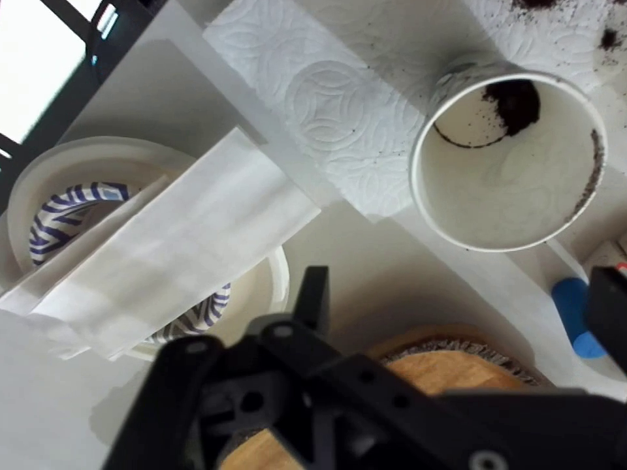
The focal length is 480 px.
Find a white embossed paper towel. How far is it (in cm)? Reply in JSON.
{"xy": [330, 110], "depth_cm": 31.9}
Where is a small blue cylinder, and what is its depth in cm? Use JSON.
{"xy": [573, 313], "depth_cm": 35.7}
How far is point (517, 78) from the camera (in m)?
0.200
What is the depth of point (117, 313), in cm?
38.7
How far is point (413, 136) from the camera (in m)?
0.328
